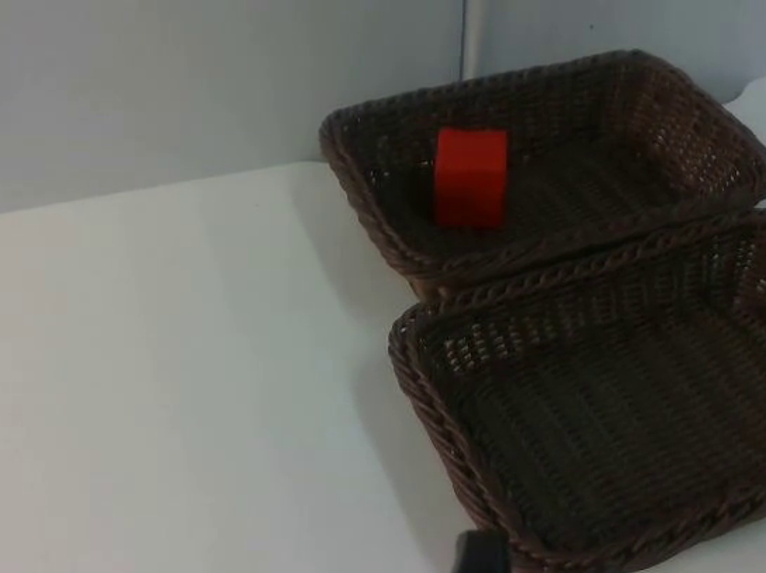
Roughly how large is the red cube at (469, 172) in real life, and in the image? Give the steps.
Real size ≈ 6.8 cm
Edge pixels: (468, 226), (471, 129)
Apparent size = √((471 − 468)² + (226 − 129)²) = 97 px
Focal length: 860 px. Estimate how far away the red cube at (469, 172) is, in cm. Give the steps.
Distance from the camera = focal length × real size ÷ apparent size = 860 × 6.8 ÷ 97 = 60.3 cm
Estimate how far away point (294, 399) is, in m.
0.540
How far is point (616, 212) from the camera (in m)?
0.645
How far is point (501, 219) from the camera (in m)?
0.619
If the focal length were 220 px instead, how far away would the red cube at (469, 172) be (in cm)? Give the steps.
Distance from the camera = focal length × real size ÷ apparent size = 220 × 6.8 ÷ 97 = 15.4 cm
